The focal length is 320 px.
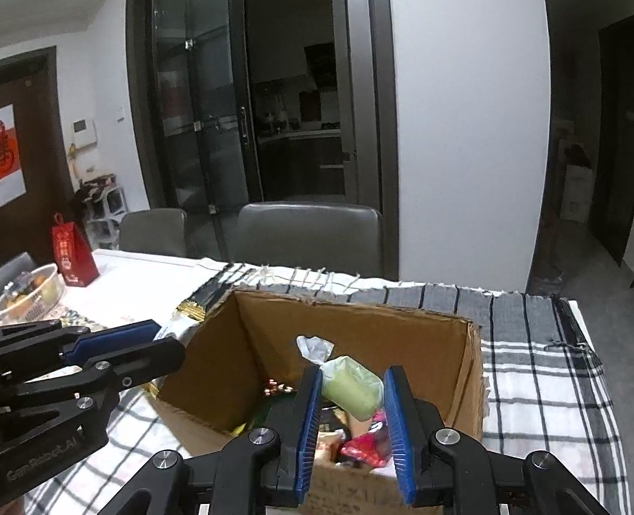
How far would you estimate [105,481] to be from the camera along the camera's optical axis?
0.256m

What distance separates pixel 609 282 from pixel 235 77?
8.610ft

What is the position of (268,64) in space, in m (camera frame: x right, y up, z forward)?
(-0.620, 2.255, 3.274)

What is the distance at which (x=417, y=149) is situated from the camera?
1.161 m

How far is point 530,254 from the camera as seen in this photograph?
1135 millimetres

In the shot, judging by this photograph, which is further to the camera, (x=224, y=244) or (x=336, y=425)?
(x=224, y=244)

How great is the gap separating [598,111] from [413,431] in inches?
138.84

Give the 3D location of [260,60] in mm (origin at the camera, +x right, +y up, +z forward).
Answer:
(-721, 2327, 3272)

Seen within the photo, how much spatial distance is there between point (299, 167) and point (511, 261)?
275.0 cm

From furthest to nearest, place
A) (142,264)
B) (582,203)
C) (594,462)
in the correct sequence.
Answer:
(582,203)
(142,264)
(594,462)

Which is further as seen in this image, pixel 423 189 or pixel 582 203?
pixel 582 203

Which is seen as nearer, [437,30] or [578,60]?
[437,30]

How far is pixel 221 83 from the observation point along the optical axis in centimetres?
146.0

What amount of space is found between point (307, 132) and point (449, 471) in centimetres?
354.1

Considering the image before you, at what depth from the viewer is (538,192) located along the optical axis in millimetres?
1021

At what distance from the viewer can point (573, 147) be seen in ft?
7.734

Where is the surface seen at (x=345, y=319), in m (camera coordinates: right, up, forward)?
(0.024, -0.054, 0.276)

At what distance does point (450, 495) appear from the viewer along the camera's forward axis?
55mm

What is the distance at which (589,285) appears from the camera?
1.569 meters

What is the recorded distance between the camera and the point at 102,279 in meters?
0.776

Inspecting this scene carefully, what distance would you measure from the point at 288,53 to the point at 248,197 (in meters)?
2.443

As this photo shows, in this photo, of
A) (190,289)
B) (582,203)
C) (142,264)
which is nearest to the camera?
(190,289)

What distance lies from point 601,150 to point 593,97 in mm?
544
